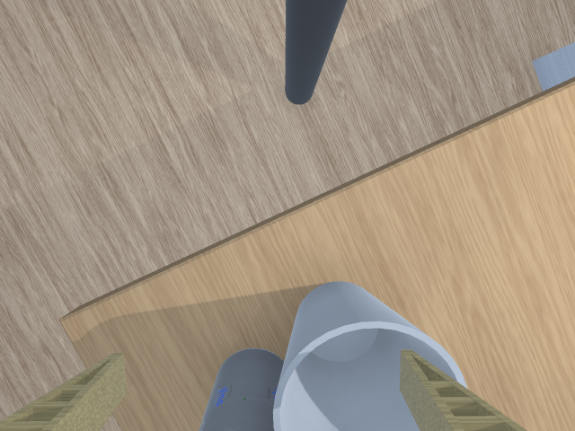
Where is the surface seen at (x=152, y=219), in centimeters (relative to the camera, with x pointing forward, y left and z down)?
(117.9, 45.0, 1.3)

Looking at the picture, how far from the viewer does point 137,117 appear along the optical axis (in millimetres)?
1138

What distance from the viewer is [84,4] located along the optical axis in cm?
109.5

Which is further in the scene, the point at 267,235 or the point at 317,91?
the point at 317,91

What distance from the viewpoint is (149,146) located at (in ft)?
3.773

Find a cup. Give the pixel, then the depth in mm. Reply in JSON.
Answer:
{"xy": [349, 364], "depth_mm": 240}

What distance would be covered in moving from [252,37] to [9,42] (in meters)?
0.757

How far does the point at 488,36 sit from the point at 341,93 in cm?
49.2

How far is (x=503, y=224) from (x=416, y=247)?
0.197 feet

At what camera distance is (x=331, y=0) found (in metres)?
0.448

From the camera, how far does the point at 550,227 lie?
238 millimetres

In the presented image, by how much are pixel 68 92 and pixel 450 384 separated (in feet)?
4.386

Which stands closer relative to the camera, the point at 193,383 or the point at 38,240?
the point at 193,383

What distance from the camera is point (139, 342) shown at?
9.65 inches

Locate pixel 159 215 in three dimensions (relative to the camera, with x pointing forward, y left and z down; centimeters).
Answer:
(117.8, 42.6, 0.1)

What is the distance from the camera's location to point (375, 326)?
0.481 ft

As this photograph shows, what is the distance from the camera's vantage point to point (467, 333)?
0.247 metres
